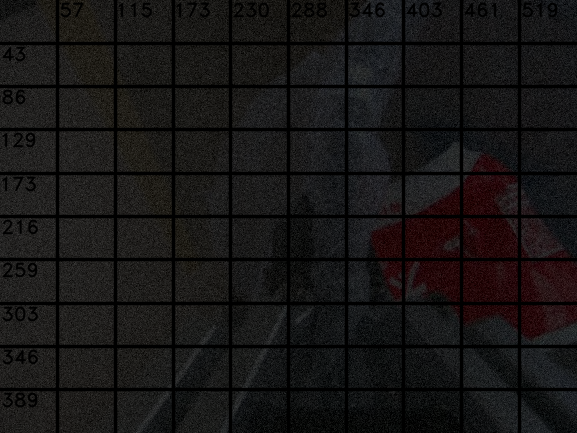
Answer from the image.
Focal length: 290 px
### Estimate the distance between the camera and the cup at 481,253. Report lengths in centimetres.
about 17.0 centimeters

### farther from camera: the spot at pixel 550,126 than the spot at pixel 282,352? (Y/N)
Y

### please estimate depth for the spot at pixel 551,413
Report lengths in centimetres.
about 6.0 centimeters

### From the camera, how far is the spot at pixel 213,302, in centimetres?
about 40.7 centimeters

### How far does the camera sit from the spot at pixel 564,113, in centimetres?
about 16.0 centimeters

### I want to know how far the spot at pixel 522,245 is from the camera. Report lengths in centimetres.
about 15.9 centimeters

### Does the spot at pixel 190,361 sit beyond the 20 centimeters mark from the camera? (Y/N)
N

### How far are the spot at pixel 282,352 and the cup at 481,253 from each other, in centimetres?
about 14.3 centimeters

